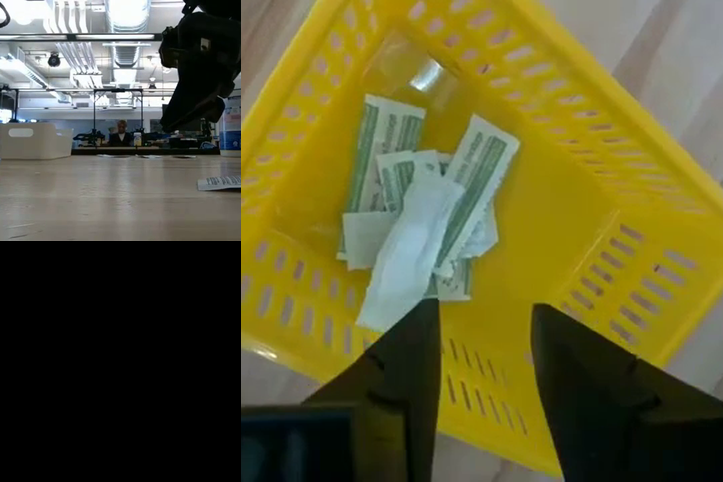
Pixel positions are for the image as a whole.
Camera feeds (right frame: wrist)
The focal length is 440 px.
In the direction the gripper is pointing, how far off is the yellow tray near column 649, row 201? approx. 6.5 cm
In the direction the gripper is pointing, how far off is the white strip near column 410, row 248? approx. 4.9 cm
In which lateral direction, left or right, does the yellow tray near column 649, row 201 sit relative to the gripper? right
